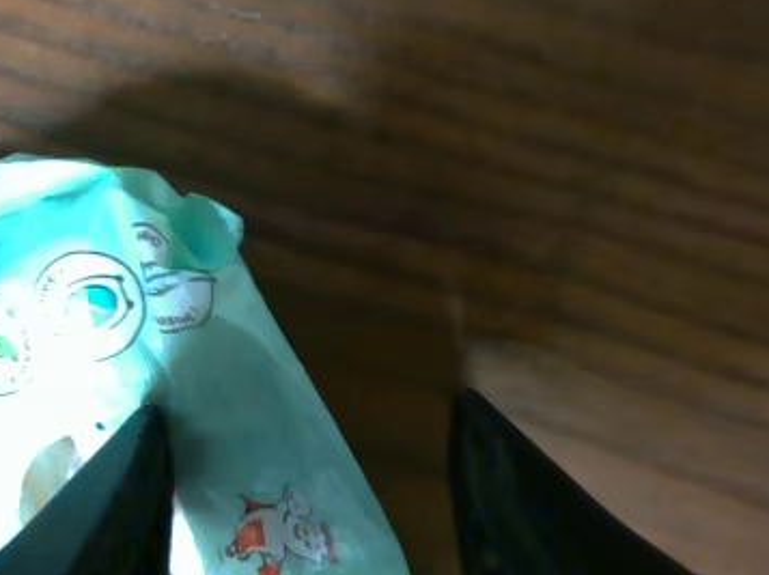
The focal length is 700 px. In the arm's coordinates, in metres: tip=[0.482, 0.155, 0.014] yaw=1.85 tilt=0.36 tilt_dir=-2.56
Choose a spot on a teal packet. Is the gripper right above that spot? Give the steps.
Teal packet: pixel (102, 382)
Spot straight below the gripper: (287, 458)
Offset right in the image ≈ -0.026 m
Offset up in the image ≈ 0.011 m
Image right, in the arm's axes = (cos(yaw), sin(yaw)) = (cos(1.85), sin(1.85)) = (-0.276, 0.961)
Image up, in the arm's axes = (-sin(yaw), cos(yaw)) = (-0.961, -0.276)
Move = offset right × image right + offset up × image up = -0.026 × (-0.276, 0.961) + 0.011 × (-0.961, -0.276) = (-0.003, -0.028) m
Goal = tip + move = (0.482, 0.155) + (-0.003, -0.028) = (0.479, 0.127) m
Length of the move = √((-0.003)² + (-0.028)²) = 0.028 m
Lined up (within 0.02 m)? 0.028 ≥ 0.02, so no
